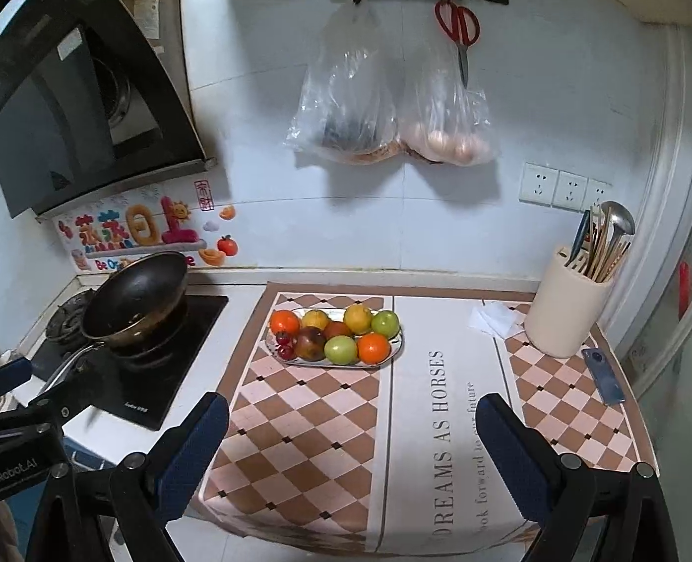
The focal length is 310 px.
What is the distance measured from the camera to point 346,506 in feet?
1.171

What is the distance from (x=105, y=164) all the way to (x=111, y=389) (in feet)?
1.604

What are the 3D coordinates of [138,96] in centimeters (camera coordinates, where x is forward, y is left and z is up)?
(42.7, 41.5, 38.2)

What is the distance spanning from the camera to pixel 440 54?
15.63 inches

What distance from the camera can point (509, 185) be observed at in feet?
1.926

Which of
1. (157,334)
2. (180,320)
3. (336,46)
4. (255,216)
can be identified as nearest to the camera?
(336,46)

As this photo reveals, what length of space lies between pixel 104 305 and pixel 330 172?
65.7cm

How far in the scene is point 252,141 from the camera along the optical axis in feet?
1.966

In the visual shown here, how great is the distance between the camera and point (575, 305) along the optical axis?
46.8 centimetres

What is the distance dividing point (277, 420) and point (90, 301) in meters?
0.576

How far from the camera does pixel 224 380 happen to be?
0.561 meters

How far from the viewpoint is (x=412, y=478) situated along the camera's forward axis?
1.269ft

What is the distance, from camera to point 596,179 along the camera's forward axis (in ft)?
1.700

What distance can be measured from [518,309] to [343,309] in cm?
43.5

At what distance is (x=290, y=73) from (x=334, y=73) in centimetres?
14.9

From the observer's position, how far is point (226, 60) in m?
0.480

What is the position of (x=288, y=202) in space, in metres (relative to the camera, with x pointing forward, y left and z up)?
(0.685, 0.131, 0.182)

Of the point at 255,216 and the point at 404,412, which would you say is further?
the point at 255,216

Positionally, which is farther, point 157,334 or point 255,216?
point 255,216

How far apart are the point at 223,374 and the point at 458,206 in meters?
0.616

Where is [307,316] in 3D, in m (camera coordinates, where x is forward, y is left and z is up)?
(0.621, 0.079, -0.071)

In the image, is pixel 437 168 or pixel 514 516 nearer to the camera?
pixel 514 516

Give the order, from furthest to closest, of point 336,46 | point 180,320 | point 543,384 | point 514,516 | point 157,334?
point 180,320
point 157,334
point 543,384
point 336,46
point 514,516
